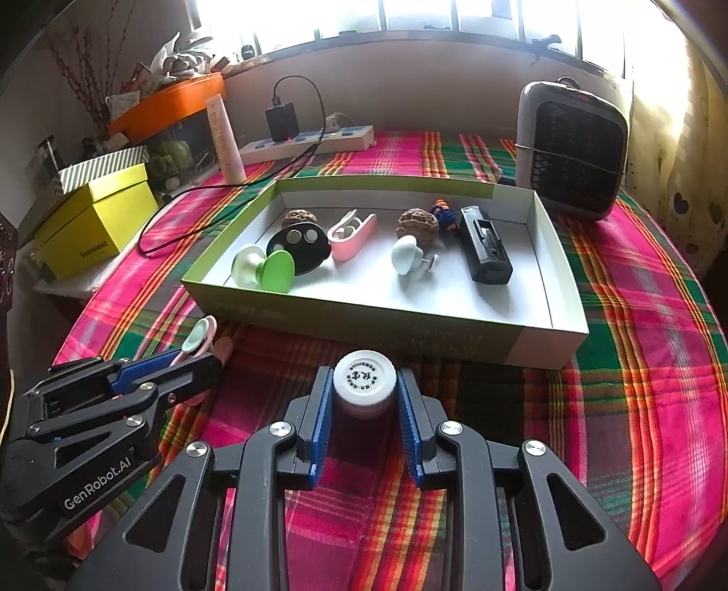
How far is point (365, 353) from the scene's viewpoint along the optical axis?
0.395ft

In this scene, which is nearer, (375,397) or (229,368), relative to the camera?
(375,397)

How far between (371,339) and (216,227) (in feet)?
0.785

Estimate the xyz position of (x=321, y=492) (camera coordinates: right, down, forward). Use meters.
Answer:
(-0.018, 0.085, 0.105)

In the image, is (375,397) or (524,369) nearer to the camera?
(375,397)

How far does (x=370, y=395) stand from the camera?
0.108 m

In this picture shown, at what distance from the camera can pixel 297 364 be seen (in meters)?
0.152

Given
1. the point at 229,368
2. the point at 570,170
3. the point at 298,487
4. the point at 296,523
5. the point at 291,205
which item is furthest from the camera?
the point at 291,205

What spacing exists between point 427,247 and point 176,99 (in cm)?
52.1

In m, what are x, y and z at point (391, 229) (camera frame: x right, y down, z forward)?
(0.024, -0.061, 0.222)

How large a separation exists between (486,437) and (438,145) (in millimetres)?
415

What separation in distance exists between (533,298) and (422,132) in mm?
420

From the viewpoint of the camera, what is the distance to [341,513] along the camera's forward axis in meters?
0.097

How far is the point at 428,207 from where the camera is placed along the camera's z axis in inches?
9.05

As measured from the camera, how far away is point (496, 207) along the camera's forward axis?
0.684 feet

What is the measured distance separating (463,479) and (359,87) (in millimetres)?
613

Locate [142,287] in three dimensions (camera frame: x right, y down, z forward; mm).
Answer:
(-232, -18, 229)

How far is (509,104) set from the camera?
390 millimetres

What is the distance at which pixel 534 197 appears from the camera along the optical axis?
7.26 inches

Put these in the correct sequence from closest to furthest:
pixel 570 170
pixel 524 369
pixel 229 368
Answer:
pixel 524 369 < pixel 229 368 < pixel 570 170

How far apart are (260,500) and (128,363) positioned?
0.381 ft

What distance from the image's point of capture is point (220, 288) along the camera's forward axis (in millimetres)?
150
